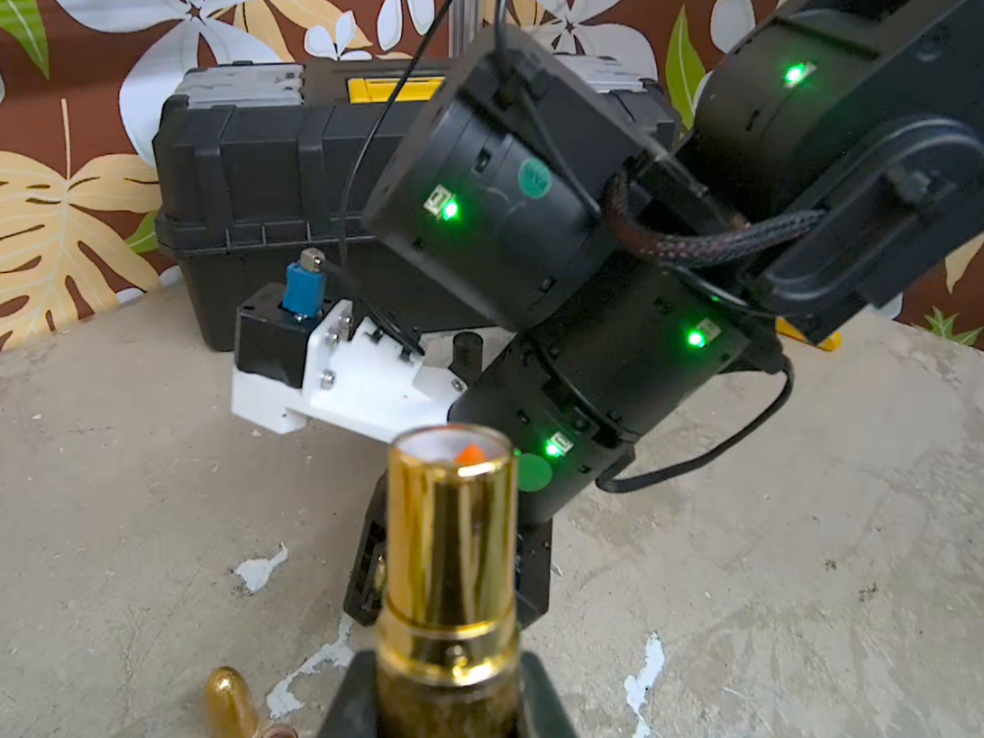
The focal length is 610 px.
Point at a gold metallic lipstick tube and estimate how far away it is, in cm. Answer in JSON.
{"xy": [448, 622], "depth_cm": 7.3}
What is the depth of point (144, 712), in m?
0.286
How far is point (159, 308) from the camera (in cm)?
56.6
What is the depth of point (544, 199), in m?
0.167
